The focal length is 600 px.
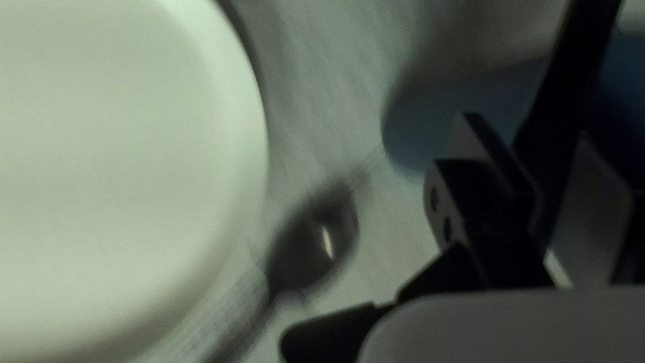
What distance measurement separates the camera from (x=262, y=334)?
0.347 m

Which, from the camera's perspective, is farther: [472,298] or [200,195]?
[200,195]

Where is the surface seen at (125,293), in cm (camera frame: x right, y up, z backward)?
(-10.3, -5.9, -31.0)

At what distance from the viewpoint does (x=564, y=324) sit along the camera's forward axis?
0.082m

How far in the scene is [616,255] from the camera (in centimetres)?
13.1

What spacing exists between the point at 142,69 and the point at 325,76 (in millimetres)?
107

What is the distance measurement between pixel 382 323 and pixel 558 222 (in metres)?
0.085

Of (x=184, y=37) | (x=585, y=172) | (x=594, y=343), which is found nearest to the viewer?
(x=594, y=343)

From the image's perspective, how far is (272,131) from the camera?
342mm

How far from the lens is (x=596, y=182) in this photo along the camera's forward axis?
0.136 metres

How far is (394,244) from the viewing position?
1.248 feet

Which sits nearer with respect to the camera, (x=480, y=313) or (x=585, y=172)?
(x=480, y=313)

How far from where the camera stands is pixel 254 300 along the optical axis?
0.344 meters

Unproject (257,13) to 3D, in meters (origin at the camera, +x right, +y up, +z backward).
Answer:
(-0.037, 0.096, -0.334)

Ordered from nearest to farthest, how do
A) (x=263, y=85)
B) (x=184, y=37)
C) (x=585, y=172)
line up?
(x=585, y=172), (x=184, y=37), (x=263, y=85)

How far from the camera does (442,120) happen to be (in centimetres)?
30.8

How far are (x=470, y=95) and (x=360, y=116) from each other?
0.286 ft

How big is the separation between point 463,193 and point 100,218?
22.1 centimetres

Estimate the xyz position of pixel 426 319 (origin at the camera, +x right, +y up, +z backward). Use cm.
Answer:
(1.4, -1.8, -8.2)

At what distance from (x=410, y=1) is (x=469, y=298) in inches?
12.55

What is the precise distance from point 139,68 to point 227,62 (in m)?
0.046

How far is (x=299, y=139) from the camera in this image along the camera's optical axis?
35.0 cm

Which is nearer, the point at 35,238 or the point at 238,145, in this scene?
the point at 35,238
